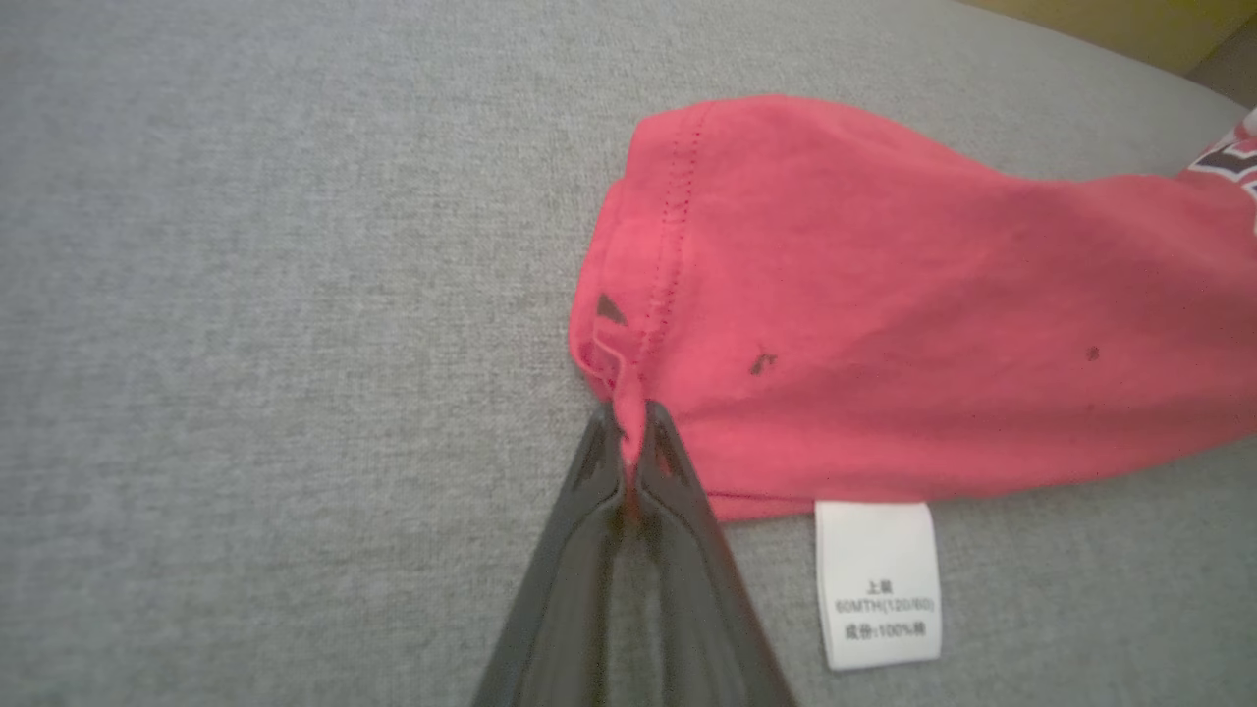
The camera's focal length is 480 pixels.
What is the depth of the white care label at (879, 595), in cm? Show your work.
Physical size ≈ 3.2 cm
Opposite edges: (870, 504), (886, 664)
Size in the image = √((886 - 870)² + (664 - 504)²) = 161 px
Distance from the camera = focal length × physical size / size in the image = 480 × 3.2 / 161 = 9.5 cm
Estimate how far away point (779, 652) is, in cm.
9.2
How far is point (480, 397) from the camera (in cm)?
9.9
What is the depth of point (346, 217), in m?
0.11
